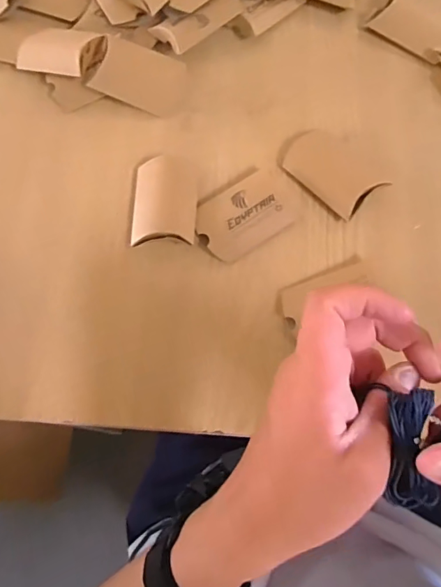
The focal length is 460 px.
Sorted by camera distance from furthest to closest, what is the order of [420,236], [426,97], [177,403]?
[426,97] > [420,236] > [177,403]

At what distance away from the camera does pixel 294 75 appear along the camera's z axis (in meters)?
0.459

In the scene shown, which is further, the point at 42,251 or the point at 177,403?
the point at 42,251

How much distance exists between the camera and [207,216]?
401 mm

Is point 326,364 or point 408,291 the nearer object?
point 326,364

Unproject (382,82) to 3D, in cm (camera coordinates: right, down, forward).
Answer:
(15.7, -20.5, 44.9)

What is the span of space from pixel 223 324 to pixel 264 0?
34.4 cm

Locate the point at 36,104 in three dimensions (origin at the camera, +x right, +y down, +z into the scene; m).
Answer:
(-0.181, -0.186, 0.455)

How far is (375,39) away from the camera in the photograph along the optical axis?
468 millimetres

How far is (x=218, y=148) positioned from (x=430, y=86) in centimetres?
21.6

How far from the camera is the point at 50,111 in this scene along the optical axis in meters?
0.451

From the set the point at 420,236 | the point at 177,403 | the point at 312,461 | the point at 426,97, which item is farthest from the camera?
the point at 426,97

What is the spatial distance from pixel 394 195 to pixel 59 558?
2.701 feet

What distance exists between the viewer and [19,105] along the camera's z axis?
1.497ft

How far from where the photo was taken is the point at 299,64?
463 mm

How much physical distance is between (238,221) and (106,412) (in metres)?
0.190

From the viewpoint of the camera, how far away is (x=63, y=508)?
2.729 ft

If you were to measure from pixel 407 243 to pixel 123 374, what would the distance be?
0.263 meters

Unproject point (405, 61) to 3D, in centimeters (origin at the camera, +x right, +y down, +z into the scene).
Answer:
(18.2, -22.9, 45.5)

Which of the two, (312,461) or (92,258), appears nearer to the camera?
(312,461)

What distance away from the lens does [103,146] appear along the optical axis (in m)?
0.438

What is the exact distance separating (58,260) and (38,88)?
0.605 ft

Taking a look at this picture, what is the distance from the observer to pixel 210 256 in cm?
39.4
